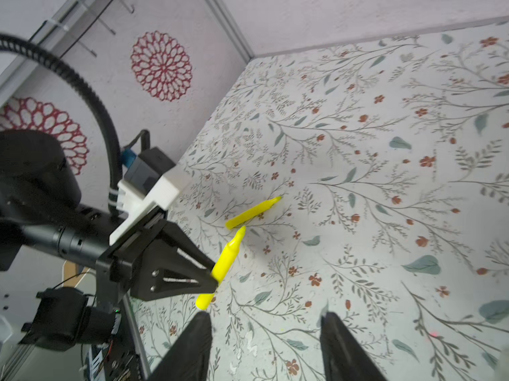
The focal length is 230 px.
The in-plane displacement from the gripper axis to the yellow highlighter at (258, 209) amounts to 1.6 centimetres to the left and 10.9 centimetres down.
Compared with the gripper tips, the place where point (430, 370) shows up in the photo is lower.
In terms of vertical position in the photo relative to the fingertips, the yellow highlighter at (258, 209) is further up.
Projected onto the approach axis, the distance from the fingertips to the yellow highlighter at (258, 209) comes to 28.9 centimetres.
